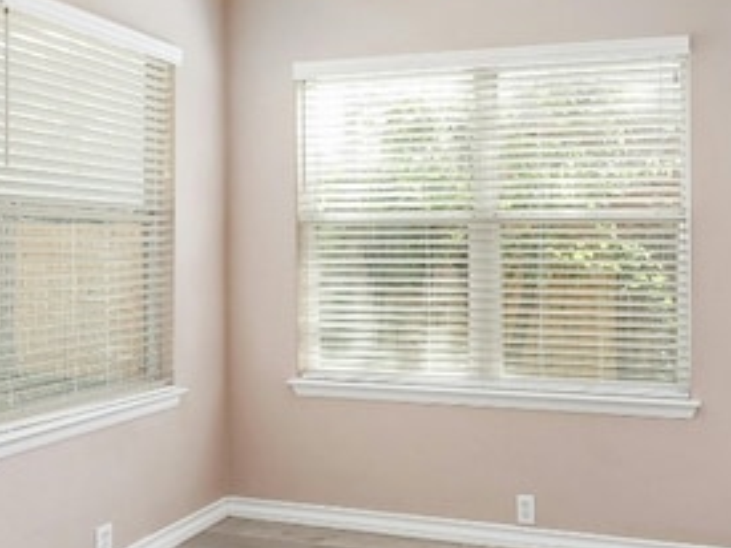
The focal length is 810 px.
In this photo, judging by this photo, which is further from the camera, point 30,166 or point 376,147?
point 376,147

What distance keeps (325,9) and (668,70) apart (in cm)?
160

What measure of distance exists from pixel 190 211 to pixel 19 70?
985mm

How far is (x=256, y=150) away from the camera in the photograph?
4.06m

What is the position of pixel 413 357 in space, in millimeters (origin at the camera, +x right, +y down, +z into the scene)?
(232, 388, 3718)

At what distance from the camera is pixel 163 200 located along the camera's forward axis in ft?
12.2

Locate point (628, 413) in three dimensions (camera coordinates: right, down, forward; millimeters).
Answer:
(1109, 588, 3267)

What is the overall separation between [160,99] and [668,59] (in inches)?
84.8

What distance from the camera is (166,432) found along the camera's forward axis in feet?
12.2

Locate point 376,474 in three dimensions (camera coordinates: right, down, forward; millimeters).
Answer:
(63, 941, 3788)

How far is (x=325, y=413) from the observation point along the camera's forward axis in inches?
153

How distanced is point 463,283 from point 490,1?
123 cm

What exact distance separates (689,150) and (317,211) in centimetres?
170

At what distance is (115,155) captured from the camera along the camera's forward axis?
3.46 metres

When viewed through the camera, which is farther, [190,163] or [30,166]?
[190,163]

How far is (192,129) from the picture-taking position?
3881 mm

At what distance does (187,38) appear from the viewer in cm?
385

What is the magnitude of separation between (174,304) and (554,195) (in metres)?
1.73

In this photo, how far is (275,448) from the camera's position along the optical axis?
401 centimetres

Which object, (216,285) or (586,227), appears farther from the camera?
(216,285)

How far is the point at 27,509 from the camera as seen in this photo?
9.96ft
